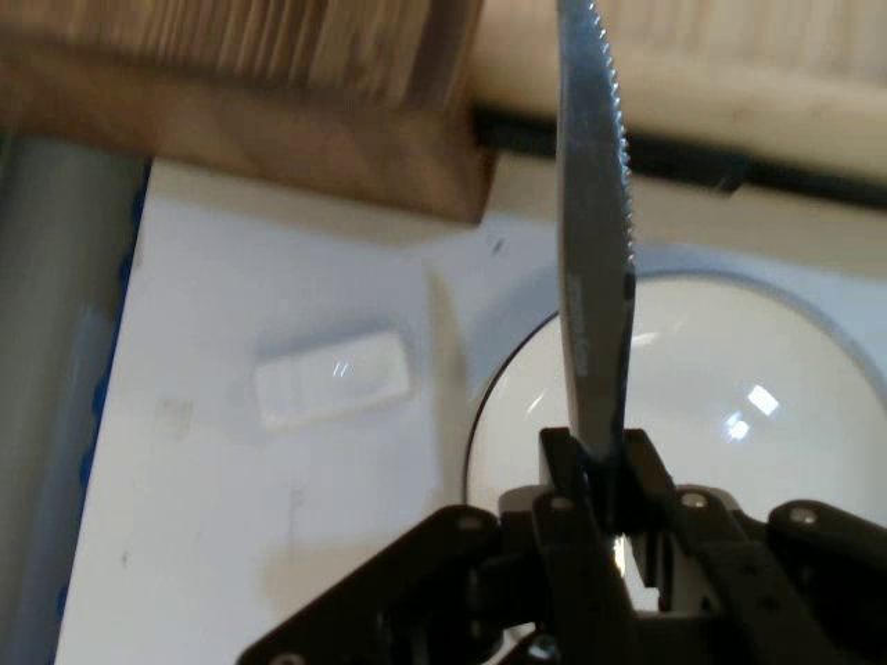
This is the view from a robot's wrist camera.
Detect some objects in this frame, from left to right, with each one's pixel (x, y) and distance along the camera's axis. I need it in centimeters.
1. white eraser: [363, 371], 39.2 cm
2. brown wooden block: [367, 100], 28.8 cm
3. white plate: [738, 389], 37.5 cm
4. light wooden board: [801, 82], 28.9 cm

